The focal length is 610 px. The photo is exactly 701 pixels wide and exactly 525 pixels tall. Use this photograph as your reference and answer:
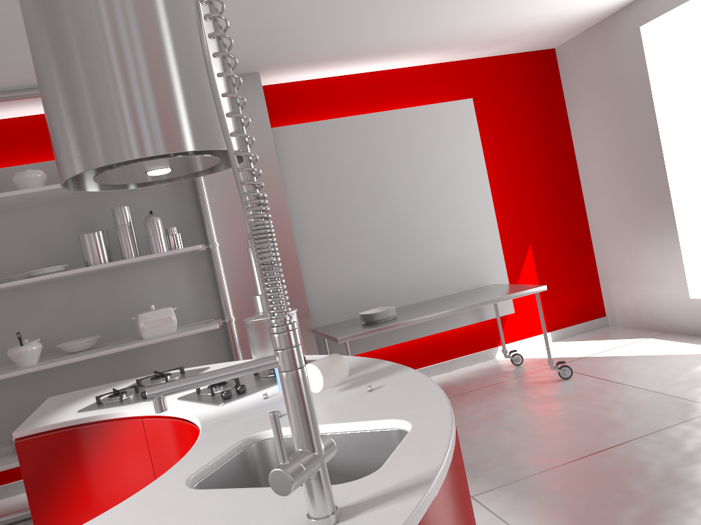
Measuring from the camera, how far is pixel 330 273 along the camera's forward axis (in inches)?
181

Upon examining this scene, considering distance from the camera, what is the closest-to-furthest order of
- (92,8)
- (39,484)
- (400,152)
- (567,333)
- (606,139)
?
1. (92,8)
2. (39,484)
3. (400,152)
4. (606,139)
5. (567,333)

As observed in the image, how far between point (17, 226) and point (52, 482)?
2522 millimetres

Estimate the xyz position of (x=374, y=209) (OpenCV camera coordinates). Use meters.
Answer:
(0.18, -0.41, 4.71)

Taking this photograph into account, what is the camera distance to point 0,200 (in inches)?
141

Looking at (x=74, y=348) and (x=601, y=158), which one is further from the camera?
(x=601, y=158)

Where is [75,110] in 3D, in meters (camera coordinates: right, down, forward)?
(-0.84, -0.47, 1.86)

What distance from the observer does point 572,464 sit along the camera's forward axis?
2918mm

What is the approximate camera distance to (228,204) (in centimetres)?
433

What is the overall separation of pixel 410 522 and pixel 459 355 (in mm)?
4462

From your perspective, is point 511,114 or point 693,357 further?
point 511,114

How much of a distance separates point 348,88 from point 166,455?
12.2ft

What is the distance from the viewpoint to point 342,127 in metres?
4.64

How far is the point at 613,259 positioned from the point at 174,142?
4547mm

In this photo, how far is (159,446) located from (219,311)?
2.47m

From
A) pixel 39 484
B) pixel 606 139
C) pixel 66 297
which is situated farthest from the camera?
pixel 606 139

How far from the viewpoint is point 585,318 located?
5.57m

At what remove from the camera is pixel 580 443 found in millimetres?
3144

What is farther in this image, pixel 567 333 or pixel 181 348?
pixel 567 333

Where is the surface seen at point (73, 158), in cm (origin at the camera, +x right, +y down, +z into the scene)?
(-86, -32, 189)

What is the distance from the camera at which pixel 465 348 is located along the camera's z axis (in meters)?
5.23

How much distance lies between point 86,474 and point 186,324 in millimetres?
2303

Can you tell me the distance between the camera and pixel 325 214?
4.59m
